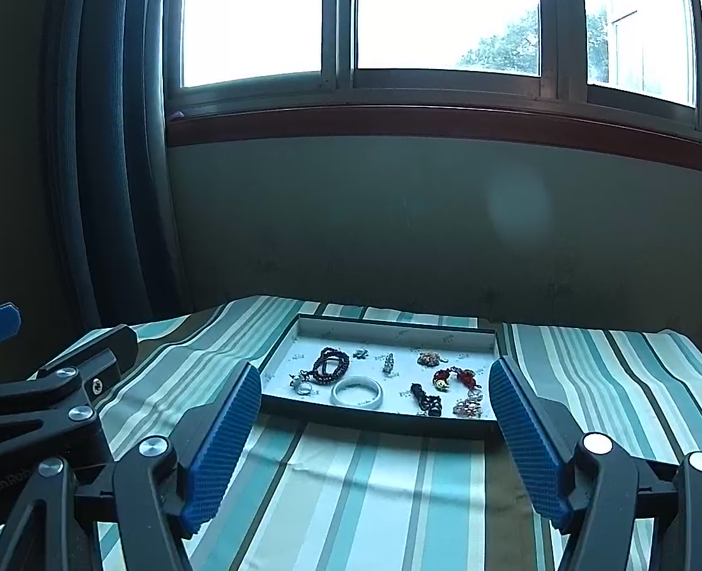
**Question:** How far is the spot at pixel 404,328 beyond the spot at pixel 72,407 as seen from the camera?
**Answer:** 52.3 cm.

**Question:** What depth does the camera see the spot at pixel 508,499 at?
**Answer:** 33.0 cm.

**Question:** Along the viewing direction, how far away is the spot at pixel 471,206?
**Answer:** 84.8 cm.

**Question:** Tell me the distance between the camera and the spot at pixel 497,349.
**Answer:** 54.8 cm.

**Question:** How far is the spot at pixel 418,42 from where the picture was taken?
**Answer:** 85.0 cm.

